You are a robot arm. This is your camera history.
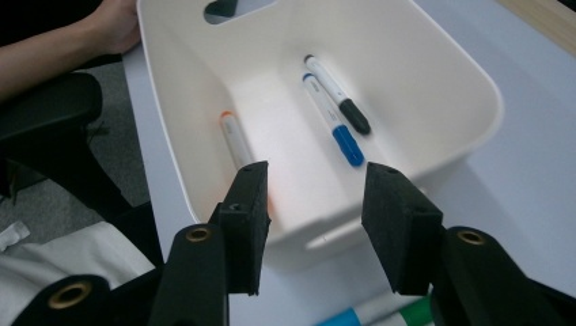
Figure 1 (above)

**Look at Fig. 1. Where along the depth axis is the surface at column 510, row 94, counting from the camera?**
About 13.0 in from the camera.

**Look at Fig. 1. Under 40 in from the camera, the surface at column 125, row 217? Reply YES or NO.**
YES

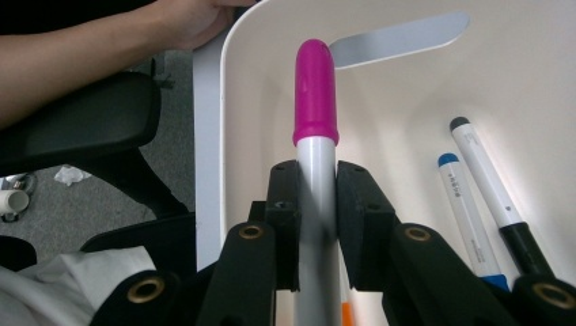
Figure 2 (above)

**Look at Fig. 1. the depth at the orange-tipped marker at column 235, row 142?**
The orange-tipped marker at column 235, row 142 sits about 12.7 in away.

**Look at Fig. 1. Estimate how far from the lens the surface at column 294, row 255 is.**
Close to 7.7 in.

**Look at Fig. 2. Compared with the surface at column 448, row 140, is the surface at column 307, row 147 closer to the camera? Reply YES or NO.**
YES

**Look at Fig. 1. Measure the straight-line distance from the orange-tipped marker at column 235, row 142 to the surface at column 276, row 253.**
About 7.1 in.

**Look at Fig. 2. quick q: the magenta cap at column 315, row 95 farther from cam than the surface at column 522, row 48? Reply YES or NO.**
NO

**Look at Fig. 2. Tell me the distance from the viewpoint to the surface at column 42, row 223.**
Maybe 42.9 in.

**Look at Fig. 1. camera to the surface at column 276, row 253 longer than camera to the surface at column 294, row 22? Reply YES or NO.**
NO

